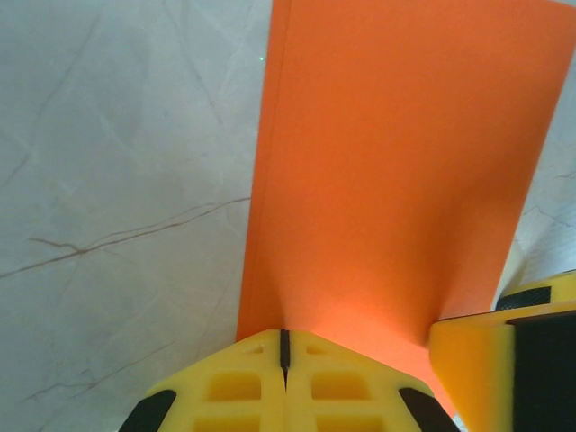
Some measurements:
The real-world distance between pixel (354,364) and the bench at (108,180) is approximately 5.8 centimetres.
The bench at (108,180) sits 6.1 centimetres from the camera.
Seen from the camera, of pixel (356,138) and pixel (553,210) the further one is pixel (553,210).
The distance of pixel (553,210) from pixel (348,333) is about 12.4 centimetres.
Pixel (49,396) appears at a camera distance of 6.7 centimetres.
The scene depth at pixel (427,65) is 9.1 centimetres.
Out of pixel (348,333) and pixel (354,364), closest to the camera is pixel (354,364).
